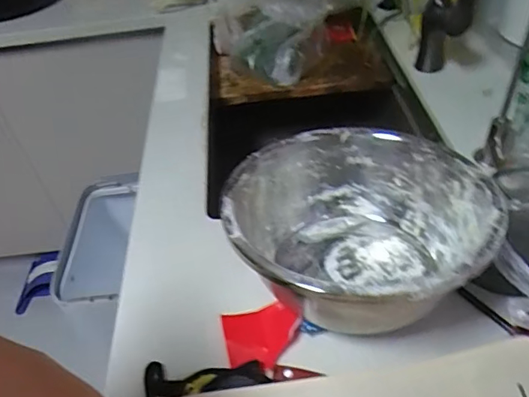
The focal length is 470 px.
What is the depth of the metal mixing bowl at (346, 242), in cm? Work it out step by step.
Opposite edges: (223, 228), (507, 228)
Real size ≈ 28.8 cm
Apparent size = 507 - 223 = 284 px
Distance from the camera = focal length × real size / apparent size = 470 × 28.8 / 284 = 47.7 cm
